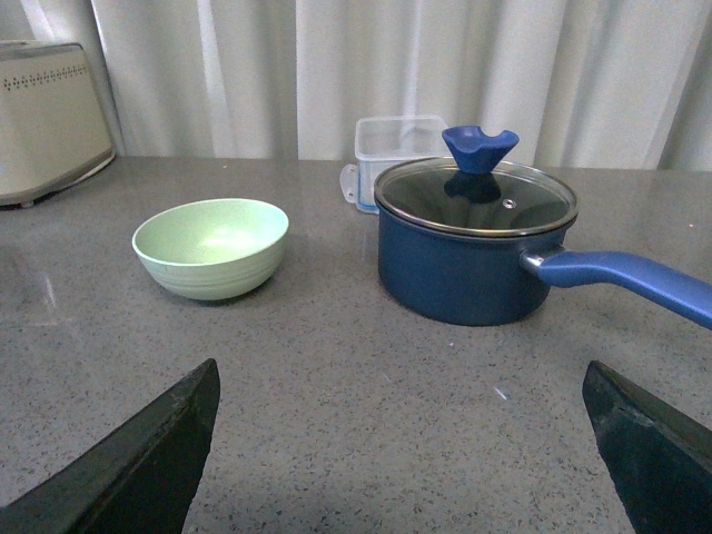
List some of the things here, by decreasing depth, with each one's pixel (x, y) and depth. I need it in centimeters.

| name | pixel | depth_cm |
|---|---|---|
| clear plastic container | [381, 142] | 71.1 |
| white curtain | [617, 83] | 64.6 |
| beige toaster | [55, 136] | 58.7 |
| light green bowl | [214, 249] | 44.0 |
| blue pot with lid | [474, 237] | 30.4 |

